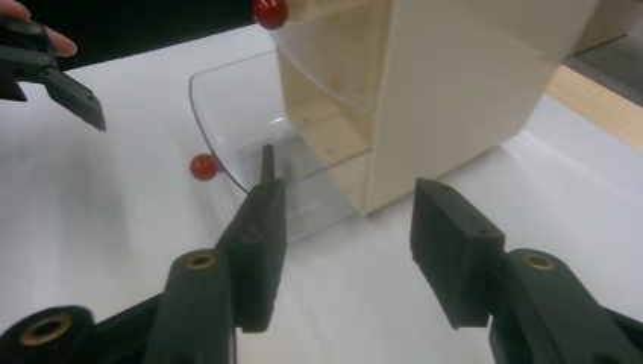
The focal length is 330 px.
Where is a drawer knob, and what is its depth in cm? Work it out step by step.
Pixel: (203, 166)
Endpoints: (203, 153), (203, 179)
Span in the image = 179 − 153 = 26 px
True span ≈ 1.6 cm
Distance = focal length × true span ÷ span in the image = 330 × 1.6 ÷ 26 = 20.3 cm
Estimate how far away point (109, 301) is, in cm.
21.3
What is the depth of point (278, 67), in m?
0.257
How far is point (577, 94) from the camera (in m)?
0.355
